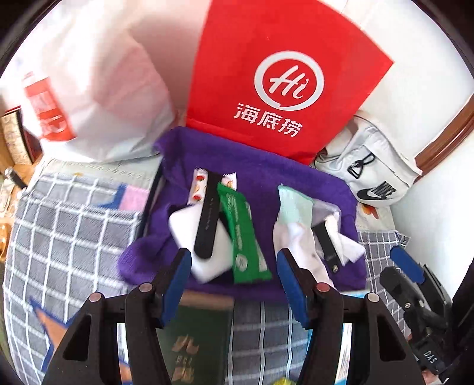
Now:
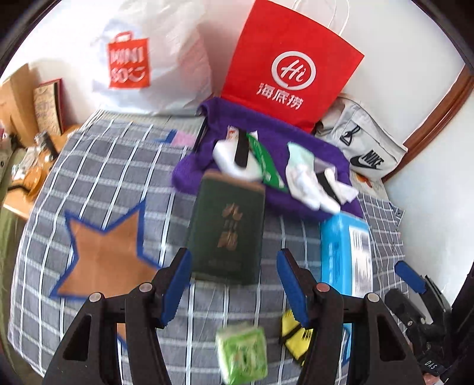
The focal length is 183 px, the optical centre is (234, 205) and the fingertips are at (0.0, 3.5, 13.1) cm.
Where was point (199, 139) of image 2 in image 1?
[152, 203]
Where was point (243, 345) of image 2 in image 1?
out of view
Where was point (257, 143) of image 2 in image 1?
[232, 200]
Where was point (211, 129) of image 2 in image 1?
[168, 180]
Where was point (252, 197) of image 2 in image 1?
[212, 320]
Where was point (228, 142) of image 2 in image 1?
[188, 210]
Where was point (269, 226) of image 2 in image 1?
[244, 316]
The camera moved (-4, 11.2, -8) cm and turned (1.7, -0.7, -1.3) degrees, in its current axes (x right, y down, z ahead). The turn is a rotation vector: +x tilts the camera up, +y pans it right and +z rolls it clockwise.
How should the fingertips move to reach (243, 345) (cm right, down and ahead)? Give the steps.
In image 1: out of view, so can't triangulate
Depth by eye ≈ 16.0 cm
Right of the camera ≈ 1.0 cm
Down from the camera ≈ 15.6 cm
From the fingertips = (right, down, depth) − fingertips = (1.0, 15.6, 16.0) − (0.0, 3.5, 13.1) = (1.0, 12.1, 2.9) cm
Between the fingers? no
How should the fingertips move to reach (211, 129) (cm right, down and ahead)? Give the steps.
In image 1: (168, 180)
Lens distortion: too large to triangulate
Depth by eye ≈ 30.4 cm
Right of the camera ≈ -4.1 cm
Down from the camera ≈ -13.7 cm
From the fingertips = (right, down, depth) − fingertips = (-4.1, -13.7, 30.4) − (0.0, 3.5, 13.1) = (-4.1, -17.2, 17.3) cm
Between the fingers? no
